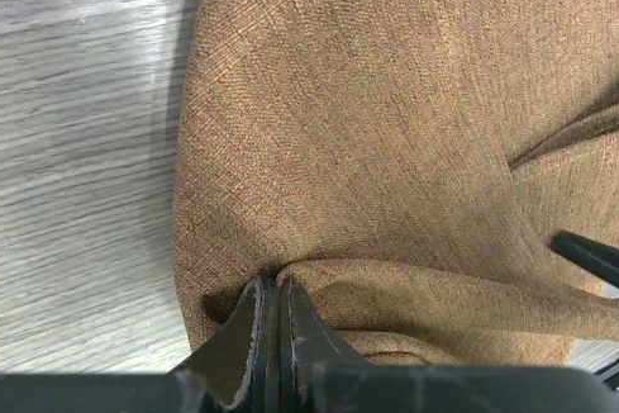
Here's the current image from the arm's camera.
The fabric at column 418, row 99: still ahead of the fingertips after they advance 0.1 m in the direction they face? Return a boolean.
False

Left of the end effector or right of it, where's the fabric?
Right.

